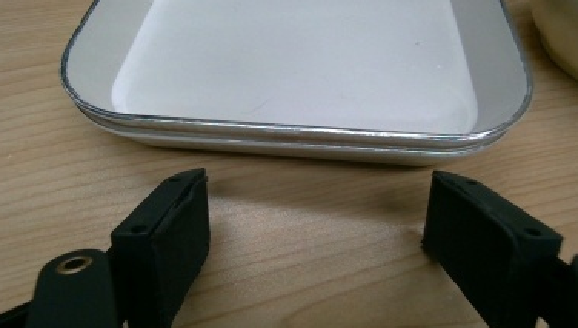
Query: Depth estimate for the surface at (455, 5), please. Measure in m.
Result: Its depth is about 0.151 metres.
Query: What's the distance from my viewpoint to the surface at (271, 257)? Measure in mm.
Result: Around 102 millimetres.
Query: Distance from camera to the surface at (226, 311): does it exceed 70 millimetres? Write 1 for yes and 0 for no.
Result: 1
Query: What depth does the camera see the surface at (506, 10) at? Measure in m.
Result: Roughly 0.123 metres from the viewpoint.
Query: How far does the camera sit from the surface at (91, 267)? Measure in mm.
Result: Looks like 60 millimetres.
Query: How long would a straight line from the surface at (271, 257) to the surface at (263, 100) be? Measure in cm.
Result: It's about 5.8 centimetres.
